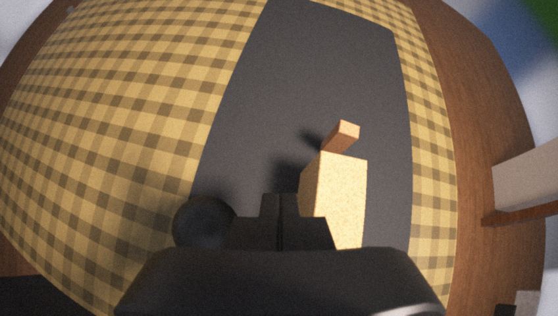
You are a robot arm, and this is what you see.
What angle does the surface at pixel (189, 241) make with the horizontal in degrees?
22 degrees.

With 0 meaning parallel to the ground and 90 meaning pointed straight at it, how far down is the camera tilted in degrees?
70 degrees.

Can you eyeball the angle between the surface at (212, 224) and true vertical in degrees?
68 degrees.

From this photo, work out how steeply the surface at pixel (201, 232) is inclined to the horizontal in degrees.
6 degrees.

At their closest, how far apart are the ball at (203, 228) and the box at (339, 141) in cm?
12 centimetres.

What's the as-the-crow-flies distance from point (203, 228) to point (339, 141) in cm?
15 centimetres.

